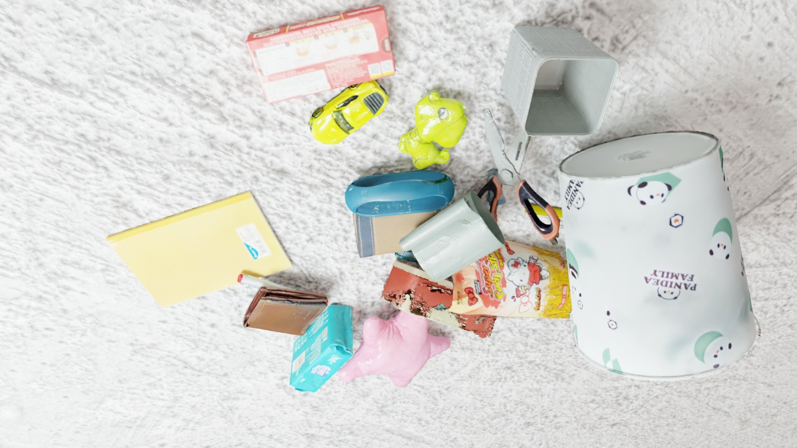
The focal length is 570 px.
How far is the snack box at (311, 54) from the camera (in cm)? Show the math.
Opposite edges: (255, 71), (391, 39)
Real size ≈ 15.4 cm
Size in the image = √((391 − 255)² + (71 − 39)²) = 140 px
Depth = focal length × real size ÷ size in the image = 570 × 15.4 ÷ 140 = 62.7 cm
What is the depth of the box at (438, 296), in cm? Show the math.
Opposite edges: (387, 277), (494, 322)
Real size ≈ 17.3 cm
Size in the image = √((494 − 387)² + (322 − 277)²) = 116 px
Depth = focal length × real size ÷ size in the image = 570 × 17.3 ÷ 116 = 85.0 cm
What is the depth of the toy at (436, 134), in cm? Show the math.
Opposite edges: (451, 98), (417, 168)
Real size ≈ 9.8 cm
Size in the image = √((451 − 417)² + (168 − 98)²) = 78 px
Depth = focal length × real size ÷ size in the image = 570 × 9.8 ÷ 78 = 71.6 cm
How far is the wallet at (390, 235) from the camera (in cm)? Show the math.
Opposite edges: (352, 216), (436, 212)
Real size ≈ 11.7 cm
Size in the image = √((436 − 352)² + (216 − 212)²) = 84 px
Depth = focal length × real size ÷ size in the image = 570 × 11.7 ÷ 84 = 79.4 cm
